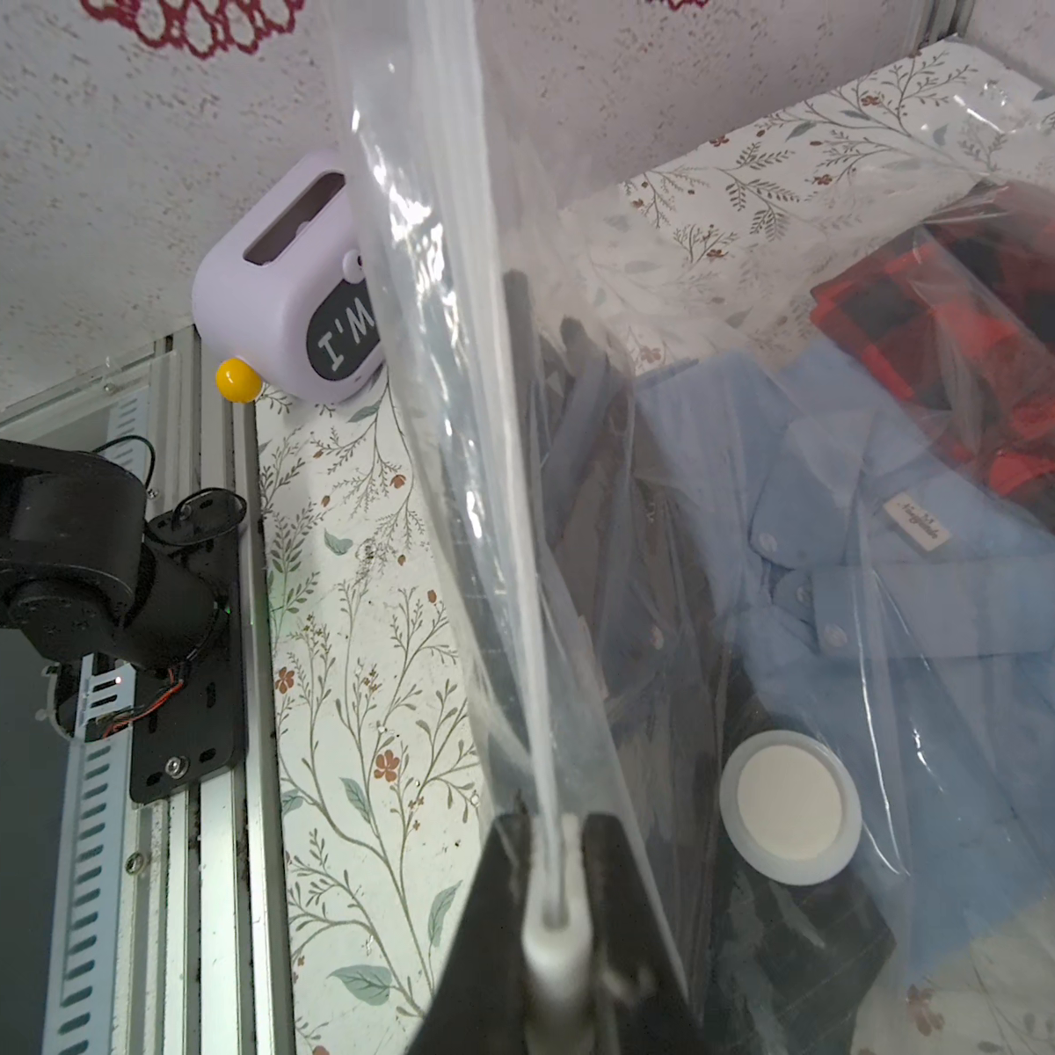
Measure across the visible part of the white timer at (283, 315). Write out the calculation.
Physical size ≈ 14.6 cm
Endpoints: (259, 201), (301, 397)
Size in the image = √((301 − 259)² + (397 − 201)²) = 200 px
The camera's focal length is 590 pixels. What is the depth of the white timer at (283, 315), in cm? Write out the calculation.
Distance from the camera = focal length × physical size ÷ size in the image = 590 × 14.6 ÷ 200 = 43.1 cm
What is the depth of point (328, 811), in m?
0.337
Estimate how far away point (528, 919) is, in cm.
7.1
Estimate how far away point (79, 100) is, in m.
0.428
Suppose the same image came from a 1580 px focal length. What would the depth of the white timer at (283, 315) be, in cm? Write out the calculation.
Distance from the camera = focal length × physical size ÷ size in the image = 1580 × 14.6 ÷ 200 = 115.3 cm
